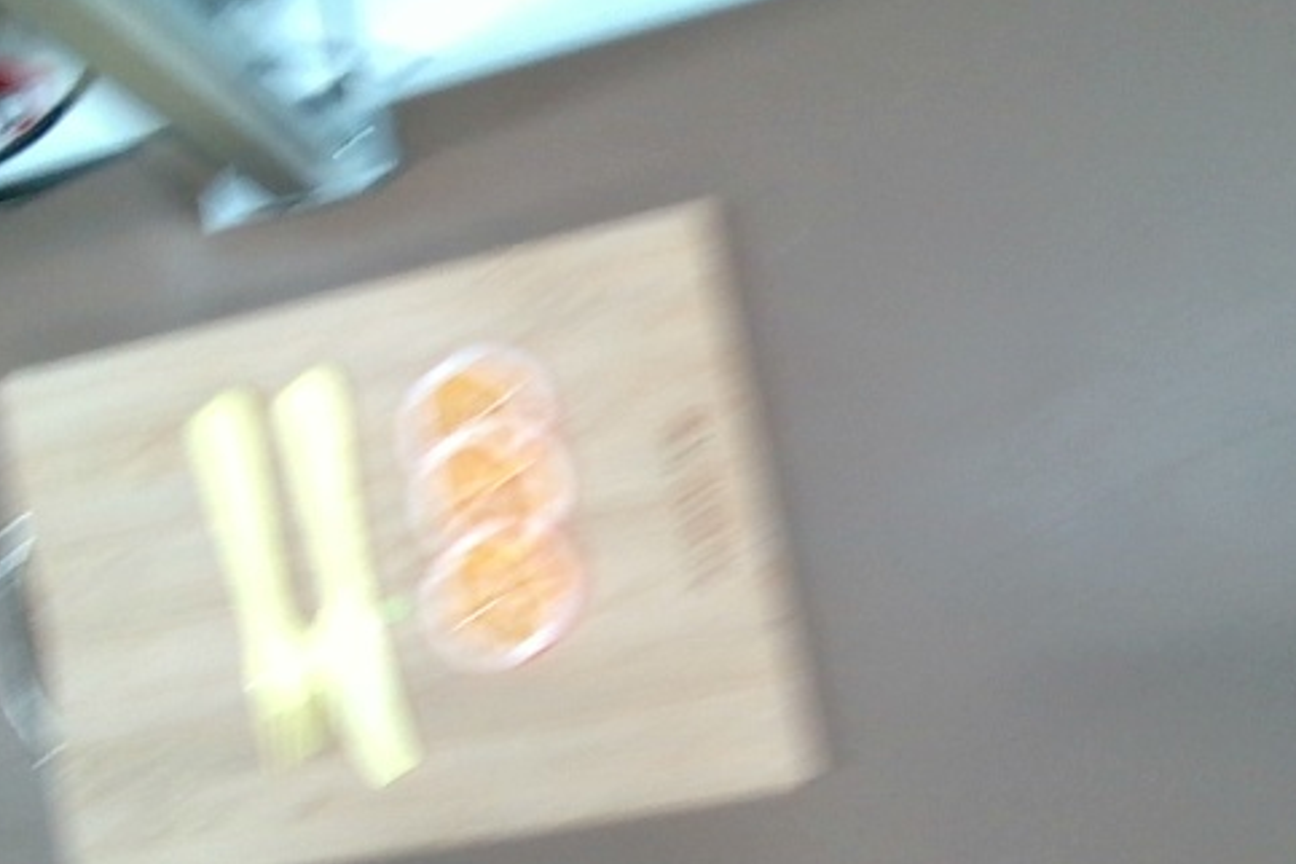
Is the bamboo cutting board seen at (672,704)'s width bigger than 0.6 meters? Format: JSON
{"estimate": false}
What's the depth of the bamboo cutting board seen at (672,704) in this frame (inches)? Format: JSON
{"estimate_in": 16.9}
